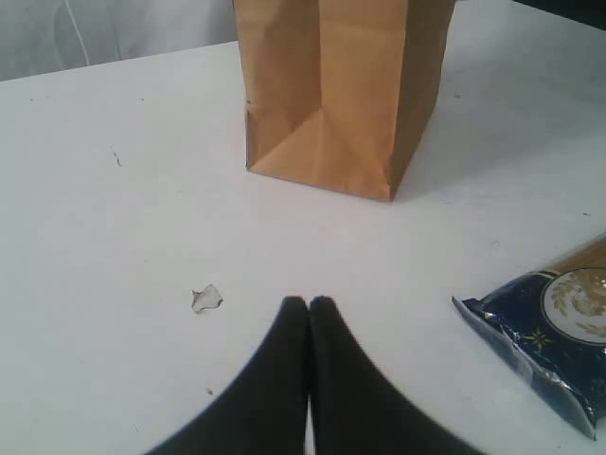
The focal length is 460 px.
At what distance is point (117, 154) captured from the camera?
0.451 metres

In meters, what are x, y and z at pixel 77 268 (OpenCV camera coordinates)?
(-0.162, 0.045, 0.340)

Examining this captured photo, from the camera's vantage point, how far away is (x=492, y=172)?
422 millimetres

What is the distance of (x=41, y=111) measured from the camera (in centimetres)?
51.7

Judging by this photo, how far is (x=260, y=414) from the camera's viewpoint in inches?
2.70

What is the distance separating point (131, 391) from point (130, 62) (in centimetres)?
47.1

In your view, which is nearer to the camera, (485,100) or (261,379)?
(261,379)

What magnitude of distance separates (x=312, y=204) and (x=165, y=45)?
478 millimetres

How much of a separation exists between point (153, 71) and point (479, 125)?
39.6cm

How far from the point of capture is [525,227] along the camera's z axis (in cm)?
36.7

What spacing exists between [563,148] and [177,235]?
1.197 feet

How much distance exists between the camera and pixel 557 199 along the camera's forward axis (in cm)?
39.2

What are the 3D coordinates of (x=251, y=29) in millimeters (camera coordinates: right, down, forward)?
(-38, -134, 356)

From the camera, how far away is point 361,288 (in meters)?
0.323

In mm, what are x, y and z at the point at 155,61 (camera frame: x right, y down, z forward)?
(-192, -191, 618)

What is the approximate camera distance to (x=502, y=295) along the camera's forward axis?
0.941 feet

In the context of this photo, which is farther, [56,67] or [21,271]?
[56,67]

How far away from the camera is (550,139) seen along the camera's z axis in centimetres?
46.0

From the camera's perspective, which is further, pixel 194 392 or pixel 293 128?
pixel 293 128

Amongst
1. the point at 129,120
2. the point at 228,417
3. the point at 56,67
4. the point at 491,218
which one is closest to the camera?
the point at 228,417

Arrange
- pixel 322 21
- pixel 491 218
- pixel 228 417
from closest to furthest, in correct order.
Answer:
1. pixel 228 417
2. pixel 322 21
3. pixel 491 218

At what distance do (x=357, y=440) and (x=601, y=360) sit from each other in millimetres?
237

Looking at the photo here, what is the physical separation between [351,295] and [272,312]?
5.6cm
